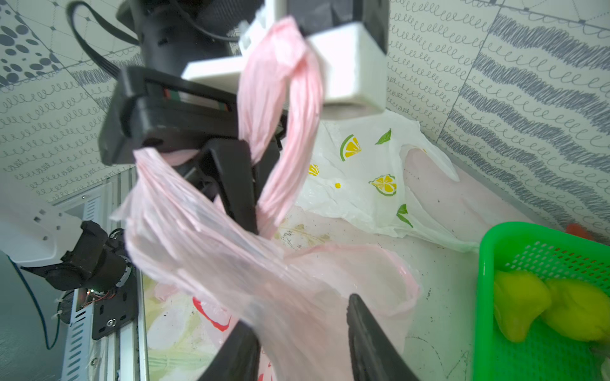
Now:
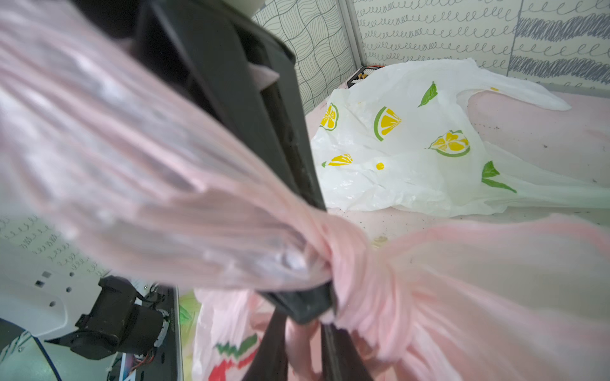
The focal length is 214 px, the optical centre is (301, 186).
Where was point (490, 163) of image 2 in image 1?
[404, 205]
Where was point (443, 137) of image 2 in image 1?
[383, 177]
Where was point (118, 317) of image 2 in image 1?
[92, 257]
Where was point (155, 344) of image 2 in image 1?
[117, 284]
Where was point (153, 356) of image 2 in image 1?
[114, 294]
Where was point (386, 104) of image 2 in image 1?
[354, 133]
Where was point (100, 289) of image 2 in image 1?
[81, 231]
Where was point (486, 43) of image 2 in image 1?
[431, 113]
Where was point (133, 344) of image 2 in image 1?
[98, 282]
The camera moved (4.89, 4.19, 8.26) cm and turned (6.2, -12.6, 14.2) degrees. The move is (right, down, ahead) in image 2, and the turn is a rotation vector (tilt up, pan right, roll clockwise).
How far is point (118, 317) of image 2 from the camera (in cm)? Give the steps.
Match in image 1: (92, 257)
Lens distortion: small, but non-square pixels can throw off triangulation
Depth ≈ 31.1 cm
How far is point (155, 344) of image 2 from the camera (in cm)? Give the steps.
Match in image 1: (117, 284)
Lens distortion: small, but non-square pixels can throw off triangulation
Depth ≈ 36.2 cm
